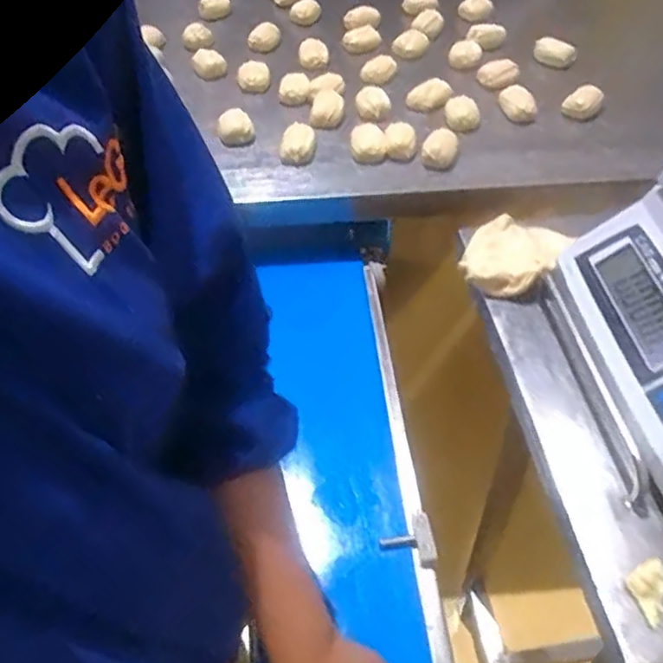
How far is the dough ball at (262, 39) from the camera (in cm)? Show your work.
Endpoints: (247, 37), (281, 37)
Actual size ≈ 5.4 cm
Size in pixels = 281 - 247 = 34 px
Focal length ≈ 670 px
Distance from the camera = focal length * actual size / size in pixels = 670 * 5.4 / 34 = 106.4 cm
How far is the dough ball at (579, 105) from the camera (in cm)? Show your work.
Endpoints: (561, 103), (603, 103)
Actual size ≈ 5.7 cm
Size in pixels = 603 - 561 = 42 px
Distance from the camera = focal length * actual size / size in pixels = 670 * 5.7 / 42 = 90.9 cm
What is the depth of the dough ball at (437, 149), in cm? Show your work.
Endpoints: (441, 127), (441, 171)
Actual size ≈ 5.6 cm
Size in pixels = 171 - 127 = 44 px
Distance from the camera = focal length * actual size / size in pixels = 670 * 5.6 / 44 = 85.3 cm
